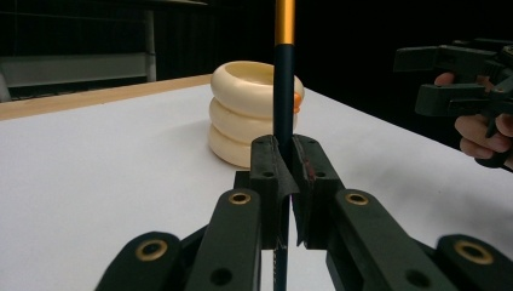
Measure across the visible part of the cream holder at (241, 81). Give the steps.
Actual size: about 12.5 cm
Opposite edges: (239, 165), (243, 61)
Size in pixels = sqrt((243 - 239)^2 + (165 - 61)^2) = 104 px
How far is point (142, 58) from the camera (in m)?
1.690
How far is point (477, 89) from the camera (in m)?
0.189
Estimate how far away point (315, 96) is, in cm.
56.1
